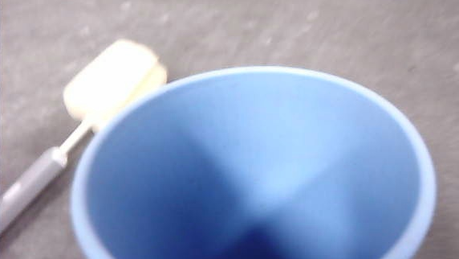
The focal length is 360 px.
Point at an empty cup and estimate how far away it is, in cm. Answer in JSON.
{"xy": [254, 203], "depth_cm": 13.5}
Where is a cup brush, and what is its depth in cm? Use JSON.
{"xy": [101, 98], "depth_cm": 27.3}
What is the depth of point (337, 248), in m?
0.12
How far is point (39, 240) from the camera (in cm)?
24.0
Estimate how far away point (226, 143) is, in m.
0.12
